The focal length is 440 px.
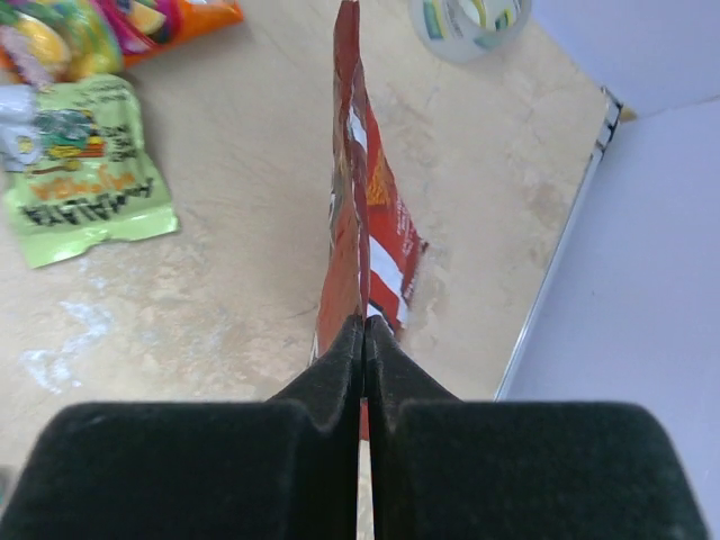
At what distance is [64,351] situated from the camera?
279mm

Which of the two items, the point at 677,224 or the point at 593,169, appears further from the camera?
the point at 593,169

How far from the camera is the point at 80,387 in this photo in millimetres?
284

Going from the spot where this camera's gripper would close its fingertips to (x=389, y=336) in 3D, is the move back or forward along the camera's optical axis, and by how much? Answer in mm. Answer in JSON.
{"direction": "back", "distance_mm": 28}

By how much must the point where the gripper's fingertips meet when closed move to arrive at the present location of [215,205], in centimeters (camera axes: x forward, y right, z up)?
(16.4, -10.7, 6.6)

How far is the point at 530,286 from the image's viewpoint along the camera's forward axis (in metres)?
0.449

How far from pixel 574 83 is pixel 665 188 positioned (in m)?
0.144

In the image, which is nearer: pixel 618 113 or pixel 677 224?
pixel 677 224

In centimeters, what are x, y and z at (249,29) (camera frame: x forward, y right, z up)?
(31.7, -8.6, 17.8)

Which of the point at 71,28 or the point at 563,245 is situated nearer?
the point at 71,28

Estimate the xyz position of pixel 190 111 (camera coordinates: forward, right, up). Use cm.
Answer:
(30.4, -12.2, 11.3)

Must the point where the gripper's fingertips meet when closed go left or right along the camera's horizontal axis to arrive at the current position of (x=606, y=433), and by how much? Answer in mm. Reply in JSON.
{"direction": "right", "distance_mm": 19}

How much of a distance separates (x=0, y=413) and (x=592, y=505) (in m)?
0.344

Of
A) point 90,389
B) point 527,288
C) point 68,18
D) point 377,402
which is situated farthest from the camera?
point 527,288

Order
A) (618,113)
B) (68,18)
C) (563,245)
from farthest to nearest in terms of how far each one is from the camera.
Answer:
(618,113) → (563,245) → (68,18)

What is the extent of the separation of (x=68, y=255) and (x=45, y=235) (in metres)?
0.017

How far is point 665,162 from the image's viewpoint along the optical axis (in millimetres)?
462

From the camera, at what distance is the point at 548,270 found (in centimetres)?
46.6

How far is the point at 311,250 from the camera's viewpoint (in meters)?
0.346

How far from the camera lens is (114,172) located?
0.268 meters

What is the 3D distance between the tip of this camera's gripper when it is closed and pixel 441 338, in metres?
0.267

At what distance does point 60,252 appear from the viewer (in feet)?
0.891

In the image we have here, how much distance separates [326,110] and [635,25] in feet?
1.025

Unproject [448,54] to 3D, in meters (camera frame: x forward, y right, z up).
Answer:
(0.381, 0.070, 0.192)

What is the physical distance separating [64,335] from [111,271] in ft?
0.161

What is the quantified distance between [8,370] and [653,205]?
562 mm

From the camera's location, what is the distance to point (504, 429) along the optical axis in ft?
0.109
